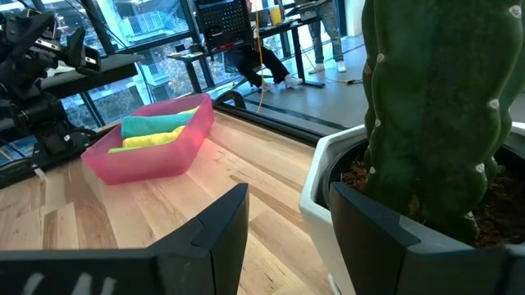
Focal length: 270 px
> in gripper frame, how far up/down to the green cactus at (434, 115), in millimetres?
30 mm up.
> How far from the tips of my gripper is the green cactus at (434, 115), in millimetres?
70 mm.
